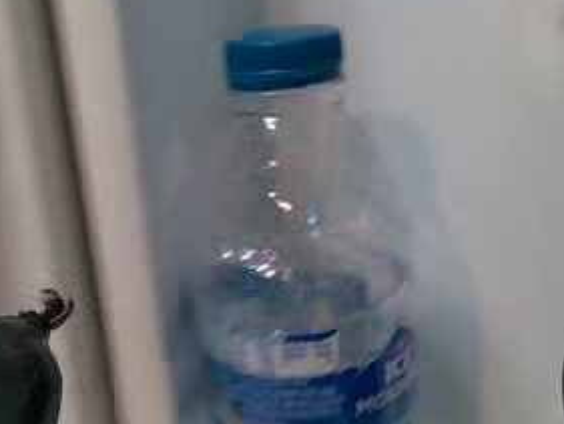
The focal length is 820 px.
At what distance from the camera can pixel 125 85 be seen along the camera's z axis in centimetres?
20.5

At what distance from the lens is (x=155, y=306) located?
0.749ft

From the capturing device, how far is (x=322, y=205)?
209 millimetres

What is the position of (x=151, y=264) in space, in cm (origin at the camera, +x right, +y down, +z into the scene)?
(-3.6, 1.5, 22.5)

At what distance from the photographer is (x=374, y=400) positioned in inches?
8.40

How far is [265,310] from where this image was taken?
7.99 inches

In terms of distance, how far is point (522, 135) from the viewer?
0.235m

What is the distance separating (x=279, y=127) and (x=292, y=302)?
4.3cm

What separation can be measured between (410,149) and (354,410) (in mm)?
79

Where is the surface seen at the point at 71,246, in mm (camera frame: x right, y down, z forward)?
(-81, 13, 311)

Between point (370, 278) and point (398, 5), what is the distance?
0.253 ft

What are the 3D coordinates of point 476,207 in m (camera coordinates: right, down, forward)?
(0.057, -0.001, 0.244)

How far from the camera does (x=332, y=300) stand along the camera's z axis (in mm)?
206

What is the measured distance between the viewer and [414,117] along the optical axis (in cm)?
23.9

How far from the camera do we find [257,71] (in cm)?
19.5
